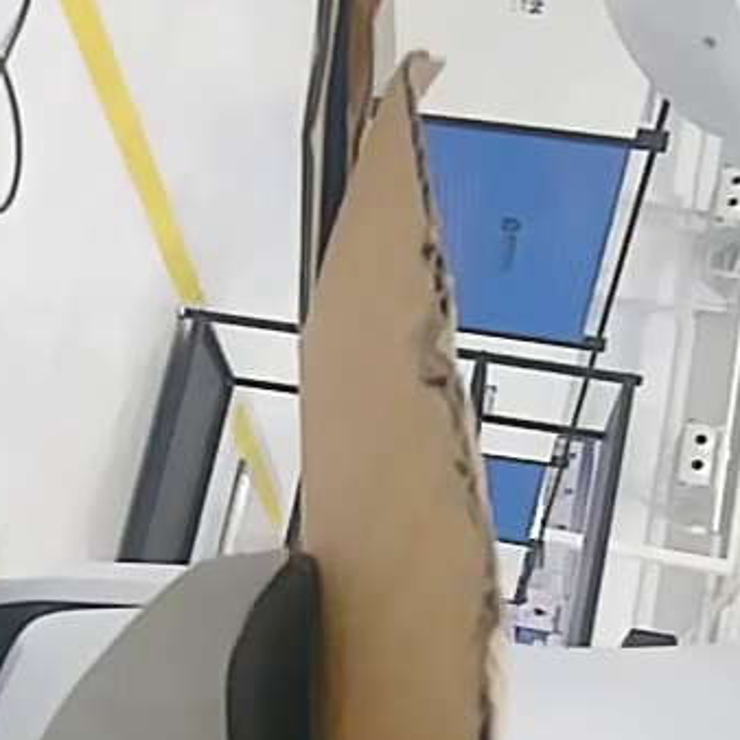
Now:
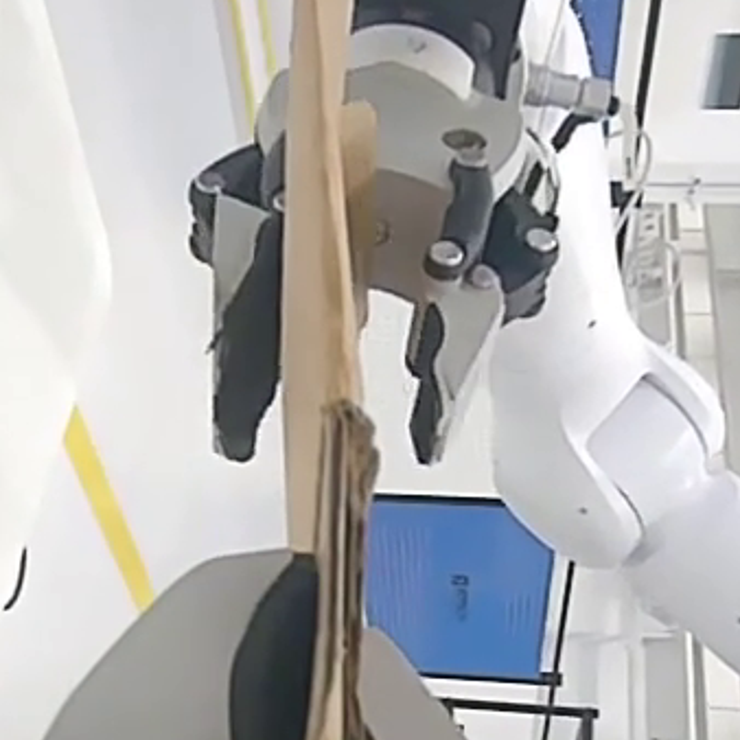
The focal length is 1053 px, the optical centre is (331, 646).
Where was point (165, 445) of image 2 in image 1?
[185, 34]
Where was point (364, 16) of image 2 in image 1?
out of view
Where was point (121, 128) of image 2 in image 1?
out of view
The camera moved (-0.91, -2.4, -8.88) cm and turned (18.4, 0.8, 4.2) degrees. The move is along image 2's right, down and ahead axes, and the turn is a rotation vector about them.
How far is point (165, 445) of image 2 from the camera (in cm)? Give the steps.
In image 1: (185, 34)
Lens distortion: too large to triangulate
Estimated depth ~ 261.4 cm
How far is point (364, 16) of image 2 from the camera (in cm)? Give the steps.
In image 1: out of view, so can't triangulate
Estimated depth ~ 30.2 cm
